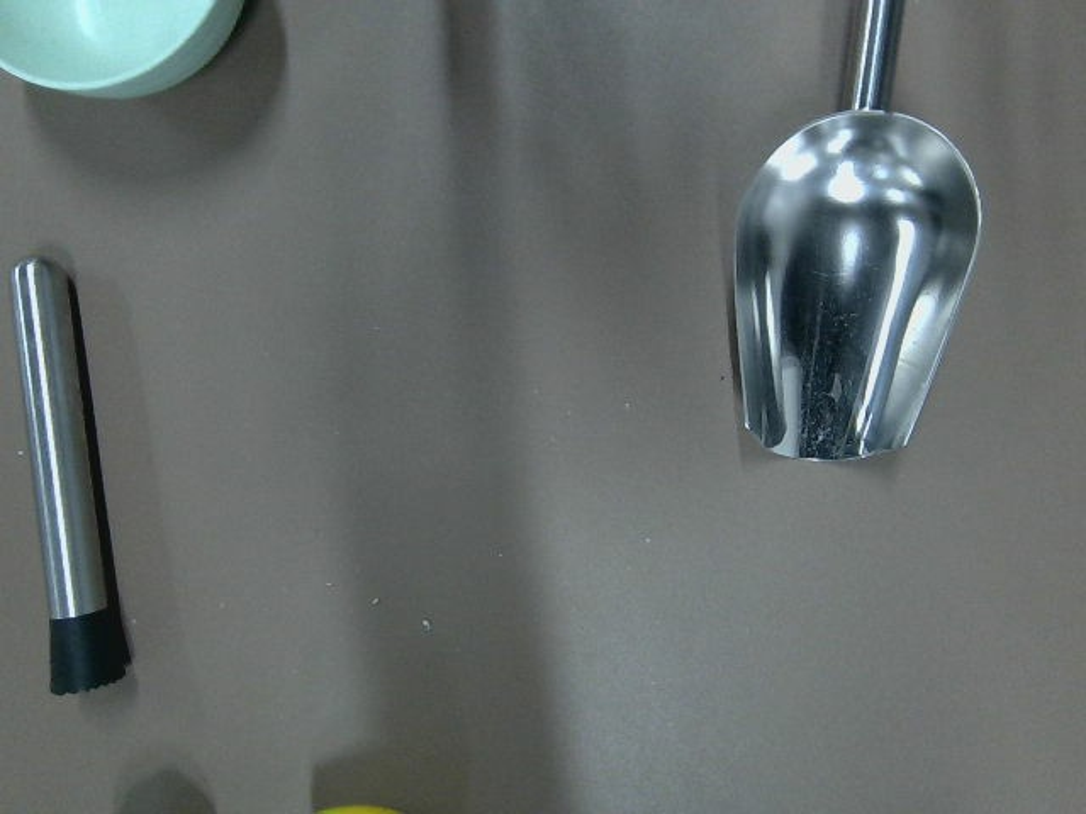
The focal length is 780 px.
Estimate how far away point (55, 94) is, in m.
0.387
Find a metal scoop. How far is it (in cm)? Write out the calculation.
Location: (861, 211)
Edges: (746, 196), (970, 270)
Size in pixels = √((970 − 746)² + (270 − 196)²) = 236 px
Physical size ≈ 9.4 cm
Distance from the camera = focal length × physical size / size in pixels = 780 × 9.4 / 236 = 31.1 cm
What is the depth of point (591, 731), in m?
0.369
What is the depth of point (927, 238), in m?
0.315
